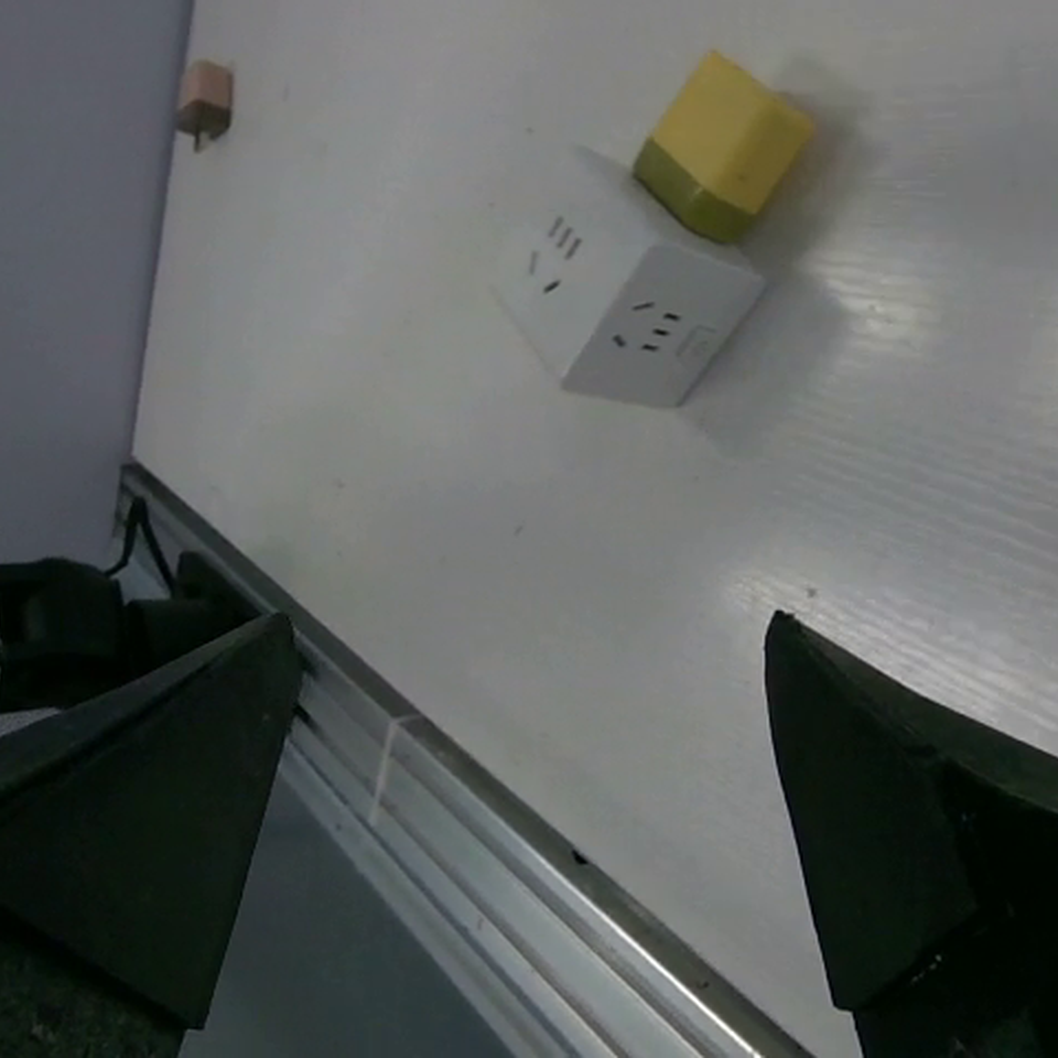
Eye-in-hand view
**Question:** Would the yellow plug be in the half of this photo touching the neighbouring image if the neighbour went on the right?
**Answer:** yes

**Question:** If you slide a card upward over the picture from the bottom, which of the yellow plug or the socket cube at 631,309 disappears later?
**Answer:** the yellow plug

